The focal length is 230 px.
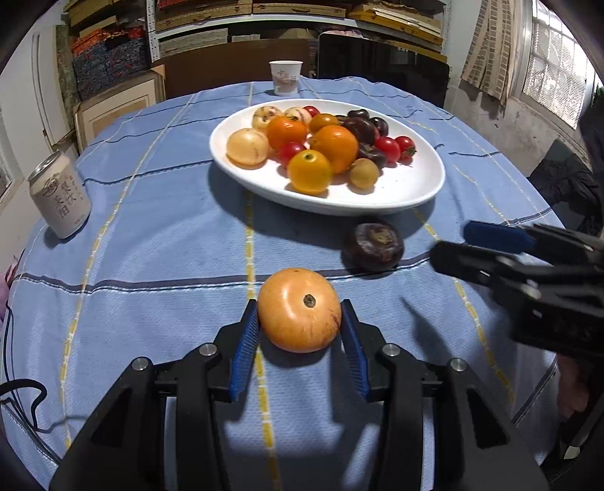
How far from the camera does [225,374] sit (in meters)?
0.068

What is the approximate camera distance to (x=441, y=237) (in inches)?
7.20

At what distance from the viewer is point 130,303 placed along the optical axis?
0.134 meters

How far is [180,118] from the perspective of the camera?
36.6 centimetres

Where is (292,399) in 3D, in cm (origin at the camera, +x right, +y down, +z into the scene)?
(-0.3, 8.1, 10.7)

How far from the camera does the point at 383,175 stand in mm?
228

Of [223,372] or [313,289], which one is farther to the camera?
[313,289]

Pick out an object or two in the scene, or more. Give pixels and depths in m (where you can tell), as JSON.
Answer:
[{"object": "white plate", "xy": [407, 189], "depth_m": 0.212}, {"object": "pale orange round fruit", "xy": [299, 309], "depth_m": 0.103}, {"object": "paper cup", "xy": [285, 77], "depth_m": 0.406}, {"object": "drink can", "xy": [60, 194]}, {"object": "dark purple fruit", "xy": [373, 246], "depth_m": 0.150}]

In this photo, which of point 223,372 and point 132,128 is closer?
point 223,372

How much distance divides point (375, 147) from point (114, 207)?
0.299 metres

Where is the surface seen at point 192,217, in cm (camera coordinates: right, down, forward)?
(-9.4, -2.8, 19.0)

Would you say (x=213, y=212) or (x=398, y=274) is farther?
(x=213, y=212)

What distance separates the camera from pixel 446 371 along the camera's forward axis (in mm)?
62

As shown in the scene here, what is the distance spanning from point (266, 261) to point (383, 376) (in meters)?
0.115

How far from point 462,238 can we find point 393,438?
205 millimetres

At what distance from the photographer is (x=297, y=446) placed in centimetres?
8.9

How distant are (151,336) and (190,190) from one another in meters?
0.150

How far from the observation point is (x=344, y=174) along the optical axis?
21.9cm
